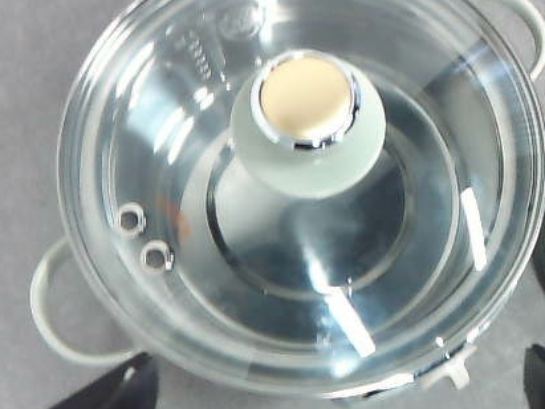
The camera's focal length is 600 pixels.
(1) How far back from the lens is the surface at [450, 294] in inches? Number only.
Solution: 11.6
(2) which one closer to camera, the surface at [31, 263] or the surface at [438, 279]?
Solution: surface at [438, 279]
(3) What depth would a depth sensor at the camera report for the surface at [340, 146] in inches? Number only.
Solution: 10.2
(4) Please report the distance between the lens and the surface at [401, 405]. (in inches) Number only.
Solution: 15.7
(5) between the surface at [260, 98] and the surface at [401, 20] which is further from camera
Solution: surface at [401, 20]
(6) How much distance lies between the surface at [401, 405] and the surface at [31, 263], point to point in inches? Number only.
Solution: 10.9
